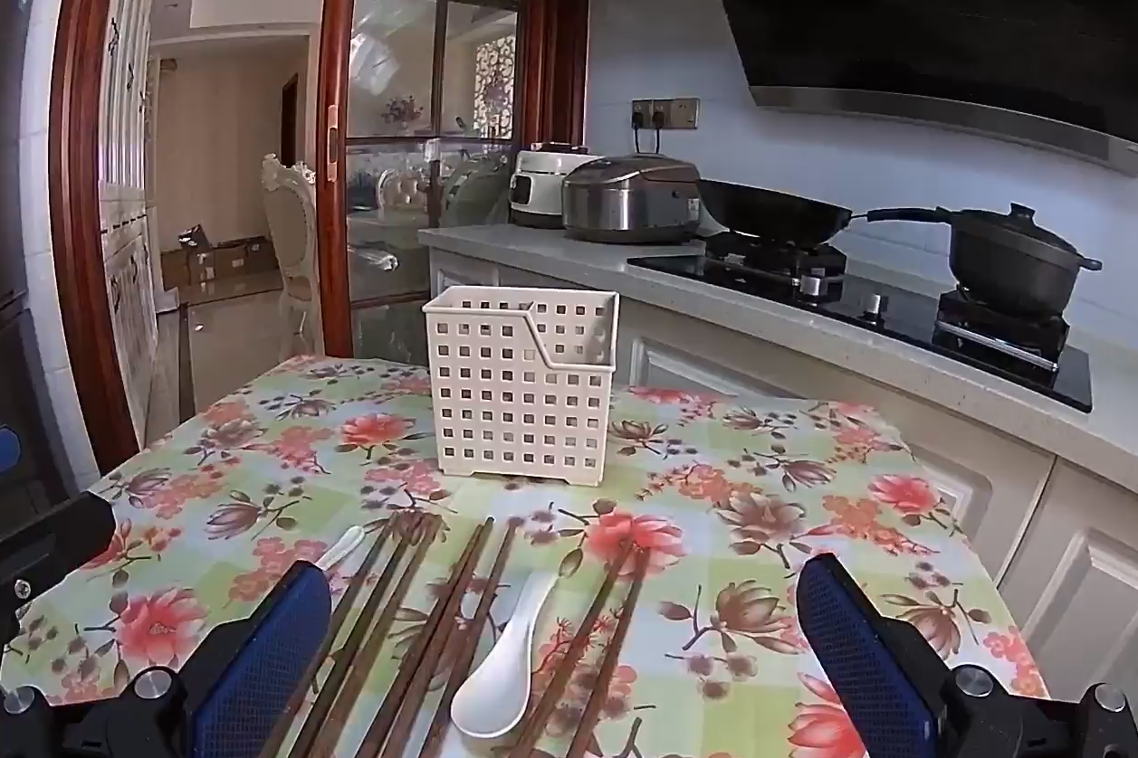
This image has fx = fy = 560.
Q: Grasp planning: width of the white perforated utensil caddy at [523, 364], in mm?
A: 143 mm.
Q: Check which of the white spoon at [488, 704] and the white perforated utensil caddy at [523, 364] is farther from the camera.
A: The white perforated utensil caddy.
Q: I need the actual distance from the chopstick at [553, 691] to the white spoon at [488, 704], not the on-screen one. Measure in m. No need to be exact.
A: 0.04 m.
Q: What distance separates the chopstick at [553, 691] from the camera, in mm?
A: 273 mm.
